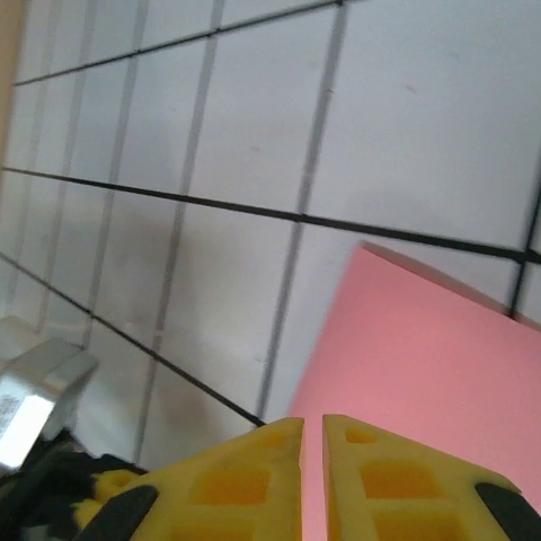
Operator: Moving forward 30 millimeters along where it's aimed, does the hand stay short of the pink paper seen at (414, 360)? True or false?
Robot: true
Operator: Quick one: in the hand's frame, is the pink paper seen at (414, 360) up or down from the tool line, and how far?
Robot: down 29 millimeters
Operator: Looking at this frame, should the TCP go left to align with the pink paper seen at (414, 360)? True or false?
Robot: false
